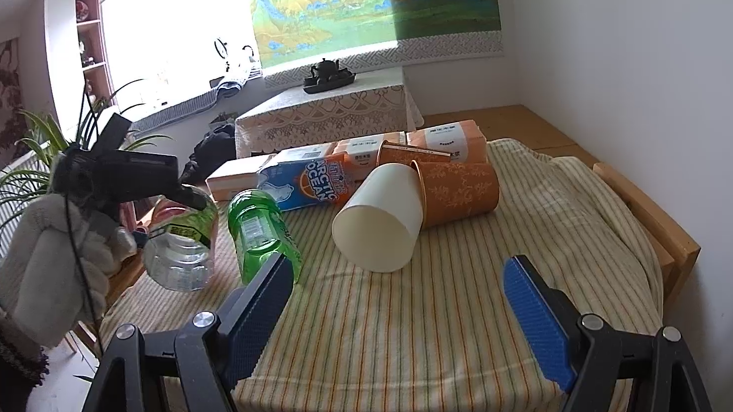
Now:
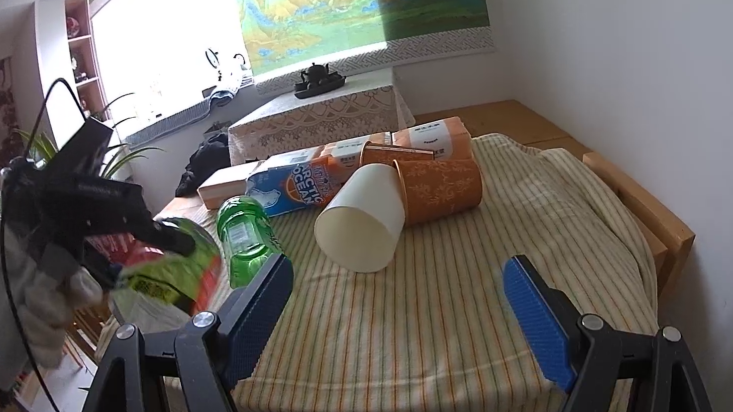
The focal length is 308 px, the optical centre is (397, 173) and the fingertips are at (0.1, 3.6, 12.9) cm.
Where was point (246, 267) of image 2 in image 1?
[256, 263]
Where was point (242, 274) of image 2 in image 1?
[252, 269]
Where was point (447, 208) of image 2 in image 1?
[463, 211]
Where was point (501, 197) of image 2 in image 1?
[516, 203]
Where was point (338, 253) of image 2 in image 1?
[354, 252]
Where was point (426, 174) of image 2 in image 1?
[445, 176]
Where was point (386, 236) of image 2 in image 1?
[406, 236]
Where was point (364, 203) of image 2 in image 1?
[384, 202]
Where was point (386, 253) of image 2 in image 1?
[405, 253]
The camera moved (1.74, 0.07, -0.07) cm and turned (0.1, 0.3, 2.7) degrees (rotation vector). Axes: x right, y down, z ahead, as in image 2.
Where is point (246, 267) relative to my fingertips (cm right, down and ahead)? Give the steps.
In image 1: (256, 263)
Lens distortion: too large to triangulate
Estimated depth: about 23.8 cm
Right of the camera: about -13.3 cm
Down from the camera: about 8.3 cm
Offset = (right, down, depth) - fingertips = (-13.3, 8.3, 23.8) - (0.1, 3.6, 12.9) = (-13.4, 4.7, 10.9) cm
Between the fingers? no
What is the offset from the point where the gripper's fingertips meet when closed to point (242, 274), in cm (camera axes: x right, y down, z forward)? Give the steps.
In image 1: (252, 269)
Lens distortion: too large to triangulate
Estimated depth: about 23.6 cm
Right of the camera: about -13.7 cm
Down from the camera: about 8.9 cm
Offset = (right, down, depth) - fingertips = (-13.7, 8.9, 23.6) - (0.1, 3.6, 12.9) = (-13.8, 5.3, 10.7) cm
Between the fingers? no
